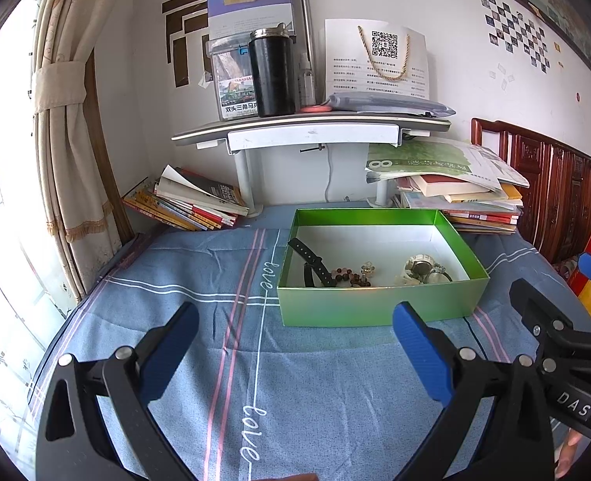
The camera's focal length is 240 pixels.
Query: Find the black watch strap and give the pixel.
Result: (314, 266)
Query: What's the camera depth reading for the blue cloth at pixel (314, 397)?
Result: 21.6 cm
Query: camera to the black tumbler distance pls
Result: 31.2 cm
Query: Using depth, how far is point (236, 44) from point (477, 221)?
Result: 60.5 cm
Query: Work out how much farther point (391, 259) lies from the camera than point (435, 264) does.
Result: 7.6 cm
